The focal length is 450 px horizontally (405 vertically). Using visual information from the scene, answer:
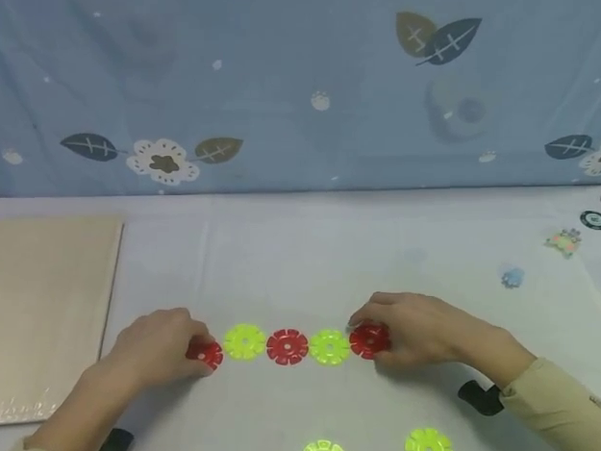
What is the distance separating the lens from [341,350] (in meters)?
0.505

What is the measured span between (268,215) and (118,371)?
33.6 cm

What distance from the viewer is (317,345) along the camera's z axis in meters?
0.507

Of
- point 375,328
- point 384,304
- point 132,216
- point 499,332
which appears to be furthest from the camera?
point 132,216

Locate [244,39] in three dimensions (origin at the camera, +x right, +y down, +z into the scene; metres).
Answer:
(-0.056, -0.207, 0.480)

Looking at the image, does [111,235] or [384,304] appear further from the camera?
[111,235]

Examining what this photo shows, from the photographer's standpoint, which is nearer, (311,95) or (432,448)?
(432,448)

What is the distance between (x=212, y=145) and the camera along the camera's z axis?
1.932 ft

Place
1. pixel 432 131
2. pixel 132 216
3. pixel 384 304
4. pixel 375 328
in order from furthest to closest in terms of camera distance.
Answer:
pixel 132 216, pixel 432 131, pixel 375 328, pixel 384 304

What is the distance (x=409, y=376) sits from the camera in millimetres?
474

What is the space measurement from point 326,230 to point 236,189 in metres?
0.145

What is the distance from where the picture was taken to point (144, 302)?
54.4cm

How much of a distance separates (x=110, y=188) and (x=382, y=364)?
1.538 feet

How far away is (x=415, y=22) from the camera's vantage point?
46.9cm

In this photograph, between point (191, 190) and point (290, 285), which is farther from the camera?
point (191, 190)

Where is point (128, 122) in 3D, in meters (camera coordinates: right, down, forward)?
(-0.210, -0.138, 0.569)

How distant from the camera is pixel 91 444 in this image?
0.339 metres

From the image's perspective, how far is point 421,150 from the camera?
0.601m

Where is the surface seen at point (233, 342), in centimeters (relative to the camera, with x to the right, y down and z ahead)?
(-7.7, 15.0, 50.7)

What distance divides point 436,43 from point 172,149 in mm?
339

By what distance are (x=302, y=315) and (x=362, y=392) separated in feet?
0.395

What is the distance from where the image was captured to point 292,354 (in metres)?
0.500

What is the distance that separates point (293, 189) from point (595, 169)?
437mm
